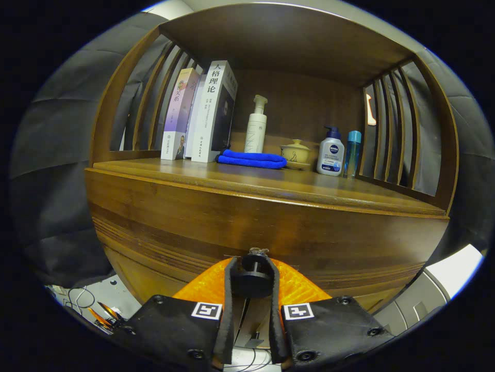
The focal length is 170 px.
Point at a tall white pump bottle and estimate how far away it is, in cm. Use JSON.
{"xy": [256, 126], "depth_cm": 35.9}
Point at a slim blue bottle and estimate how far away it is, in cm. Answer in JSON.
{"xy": [352, 152], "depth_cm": 36.0}
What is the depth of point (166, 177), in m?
0.143
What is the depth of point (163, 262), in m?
0.164
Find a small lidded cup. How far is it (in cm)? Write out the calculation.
Position in the image: (296, 152)
Edges: (281, 154), (310, 154)
Size in the image = 310 - 281 = 29 px
True size ≈ 6.9 cm
Distance = focal length · true size / size in the image = 170 · 6.9 / 29 = 40.4 cm
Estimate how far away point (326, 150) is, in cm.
36.5
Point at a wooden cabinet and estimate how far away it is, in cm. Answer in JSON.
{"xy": [169, 206], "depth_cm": 14.5}
